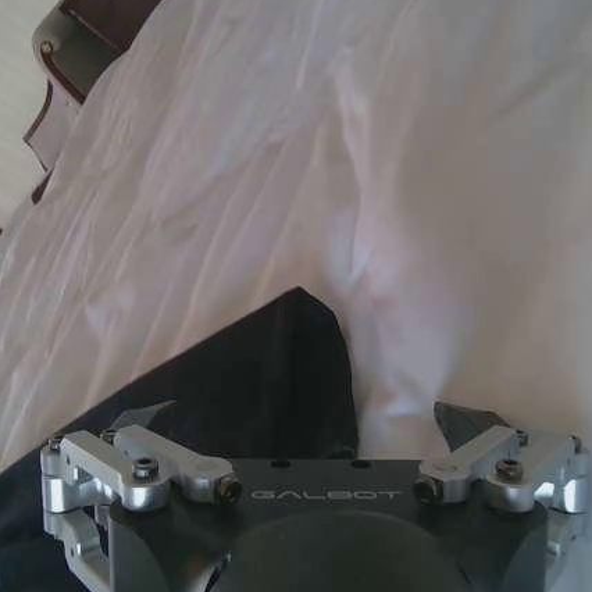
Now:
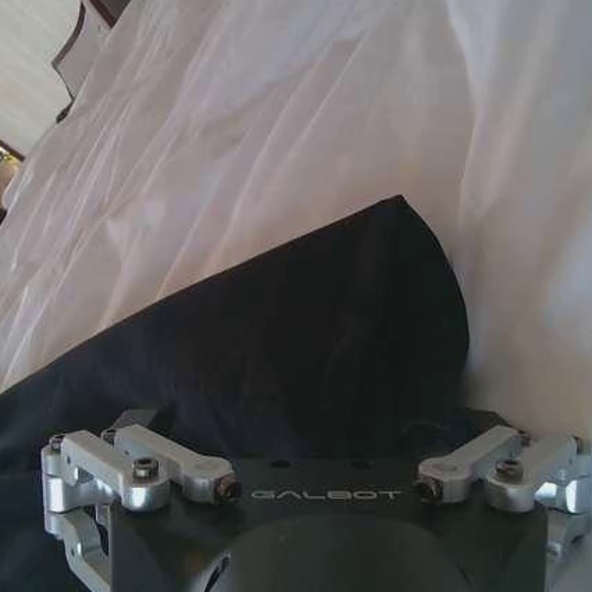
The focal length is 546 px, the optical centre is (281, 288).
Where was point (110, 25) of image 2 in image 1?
[78, 103]
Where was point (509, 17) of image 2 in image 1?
[380, 142]
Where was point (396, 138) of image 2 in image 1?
[309, 236]
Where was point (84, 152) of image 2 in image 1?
[60, 236]
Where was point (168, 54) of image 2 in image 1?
[131, 144]
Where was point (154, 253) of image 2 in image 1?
[128, 336]
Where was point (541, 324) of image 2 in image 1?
[402, 388]
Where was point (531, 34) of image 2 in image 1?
[394, 158]
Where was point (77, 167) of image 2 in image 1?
[54, 251]
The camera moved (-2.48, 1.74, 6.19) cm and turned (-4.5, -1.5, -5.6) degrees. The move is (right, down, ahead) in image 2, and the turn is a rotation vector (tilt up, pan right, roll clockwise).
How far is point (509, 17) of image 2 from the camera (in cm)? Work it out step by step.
Match in image 1: (380, 142)
Lens distortion: small
Corrected for the turn = (380, 142) rotated by (4.5, 1.5, 5.6) degrees = (414, 106)
Shift in x = 414 - 509 = -95 px
Pixels from centre = 414 - 281 = 133 px
Depth = (focal length * move right - pixels from centre * move ahead) / shift = (546 * (-2.48) - 133 * 6.19) / (-95) = (-1354.08 - 823.27) / (-95) = -2177.35 / (-95) = 22.9 cm
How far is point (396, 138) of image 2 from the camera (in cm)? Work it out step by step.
Match in image 1: (309, 236)
Lens distortion: small
Corrected for the turn = (309, 236) rotated by (4.5, 1.5, 5.6) degrees = (331, 196)
Shift in x = 331 - 396 = -65 px
Pixels from centre = 331 - 281 = 50 px
Depth = (focal length * move right - pixels from centre * move ahead) / shift = (546 * (-2.48) - 50 * 6.19) / (-65) = (-1354.08 - 309.5) / (-65) = -1663.58 / (-65) = 25.6 cm
